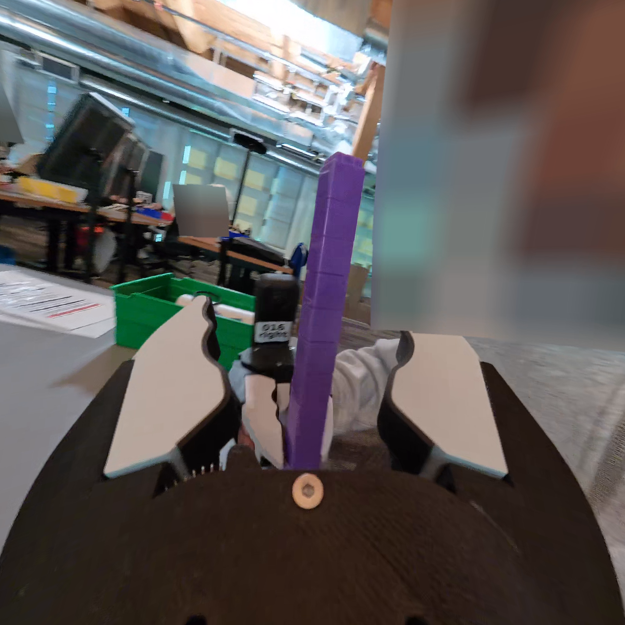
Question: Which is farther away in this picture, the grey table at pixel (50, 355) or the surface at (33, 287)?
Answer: It's the surface at (33, 287).

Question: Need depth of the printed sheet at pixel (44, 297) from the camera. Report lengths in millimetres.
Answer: Approximately 531 millimetres.

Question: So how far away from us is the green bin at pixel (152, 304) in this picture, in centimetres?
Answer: The green bin at pixel (152, 304) sits about 42.5 centimetres away.

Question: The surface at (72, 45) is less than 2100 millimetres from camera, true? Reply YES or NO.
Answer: NO

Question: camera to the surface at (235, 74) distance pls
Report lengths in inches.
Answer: Estimated at 154.4 inches.

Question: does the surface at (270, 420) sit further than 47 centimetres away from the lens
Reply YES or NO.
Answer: NO

